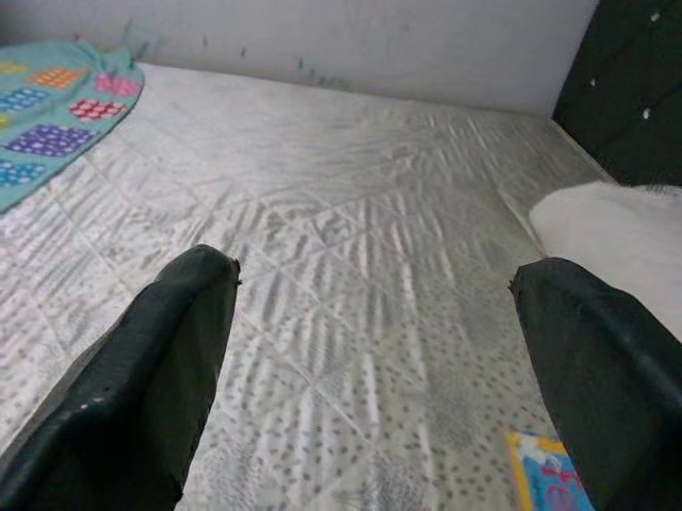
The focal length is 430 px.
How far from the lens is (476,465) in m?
0.456

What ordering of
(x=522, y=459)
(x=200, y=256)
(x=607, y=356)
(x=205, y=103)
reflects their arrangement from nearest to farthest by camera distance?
(x=607, y=356) → (x=200, y=256) → (x=522, y=459) → (x=205, y=103)

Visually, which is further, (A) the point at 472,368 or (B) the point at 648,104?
(B) the point at 648,104

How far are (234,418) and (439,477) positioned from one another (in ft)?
0.719

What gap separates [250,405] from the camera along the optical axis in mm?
477

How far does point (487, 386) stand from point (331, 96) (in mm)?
1041

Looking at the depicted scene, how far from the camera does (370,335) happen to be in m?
0.580

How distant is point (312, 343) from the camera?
0.557 m

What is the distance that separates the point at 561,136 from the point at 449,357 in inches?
39.42

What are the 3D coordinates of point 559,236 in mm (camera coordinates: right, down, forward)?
(385, -30, 761)

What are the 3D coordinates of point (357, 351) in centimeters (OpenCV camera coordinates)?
(2.1, 12.5, 55.5)

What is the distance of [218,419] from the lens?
0.458 m

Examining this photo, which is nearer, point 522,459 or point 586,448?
point 586,448

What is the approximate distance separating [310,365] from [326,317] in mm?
85

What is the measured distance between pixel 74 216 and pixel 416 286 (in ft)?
1.850

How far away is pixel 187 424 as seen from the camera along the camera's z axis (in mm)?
74

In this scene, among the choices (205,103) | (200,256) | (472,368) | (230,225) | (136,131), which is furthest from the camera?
(205,103)

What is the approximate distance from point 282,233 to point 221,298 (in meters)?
0.655

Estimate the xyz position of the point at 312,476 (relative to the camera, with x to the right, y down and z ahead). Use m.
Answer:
(-0.027, 0.217, 0.425)

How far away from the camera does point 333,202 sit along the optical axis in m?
0.839

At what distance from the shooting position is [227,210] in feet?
2.537

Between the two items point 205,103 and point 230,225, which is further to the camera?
point 205,103

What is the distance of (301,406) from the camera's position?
1.586ft
